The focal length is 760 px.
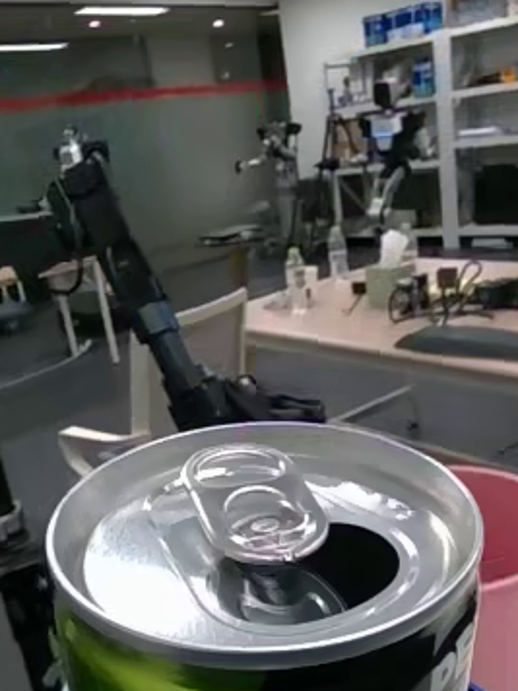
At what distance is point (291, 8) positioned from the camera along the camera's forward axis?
8.231 meters

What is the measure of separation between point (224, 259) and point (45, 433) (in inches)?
145.40

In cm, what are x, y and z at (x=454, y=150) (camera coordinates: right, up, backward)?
(183.6, 180.0, -738.4)

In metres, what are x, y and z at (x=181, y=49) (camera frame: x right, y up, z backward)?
(-0.742, 2.825, -7.850)

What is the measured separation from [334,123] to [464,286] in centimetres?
540.0

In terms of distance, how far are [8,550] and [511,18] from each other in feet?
23.135

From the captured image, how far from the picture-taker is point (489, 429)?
3266 mm

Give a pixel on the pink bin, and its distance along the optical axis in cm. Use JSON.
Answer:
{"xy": [511, 606], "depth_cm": 40.3}

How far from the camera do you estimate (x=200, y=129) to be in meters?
7.958

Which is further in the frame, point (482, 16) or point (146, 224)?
point (146, 224)

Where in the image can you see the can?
(272,682)

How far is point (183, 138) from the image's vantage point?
7.860 metres

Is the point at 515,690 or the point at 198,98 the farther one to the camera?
the point at 198,98

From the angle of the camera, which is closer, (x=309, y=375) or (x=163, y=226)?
(x=309, y=375)

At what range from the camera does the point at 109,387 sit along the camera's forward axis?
4.740 meters

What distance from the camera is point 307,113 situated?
27.572ft

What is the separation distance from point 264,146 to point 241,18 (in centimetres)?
129.7

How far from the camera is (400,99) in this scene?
7525mm

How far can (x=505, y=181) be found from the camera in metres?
7.172
